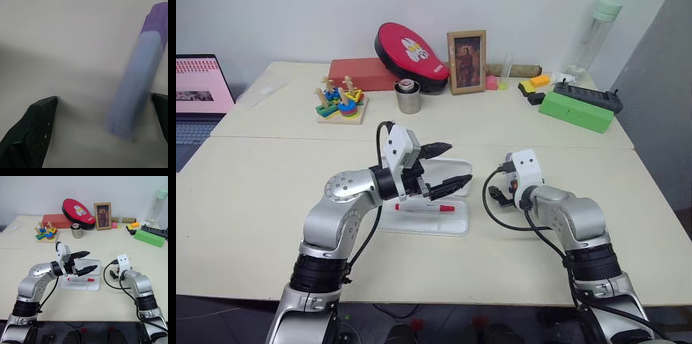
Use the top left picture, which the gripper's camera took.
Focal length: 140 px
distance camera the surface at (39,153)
7.0 centimetres or so.
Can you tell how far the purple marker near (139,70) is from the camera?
I'd estimate 8.9 centimetres.
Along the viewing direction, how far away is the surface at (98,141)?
It's about 9.0 centimetres away.
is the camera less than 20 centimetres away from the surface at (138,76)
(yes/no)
Yes
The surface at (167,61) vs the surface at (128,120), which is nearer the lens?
Looks like the surface at (128,120).
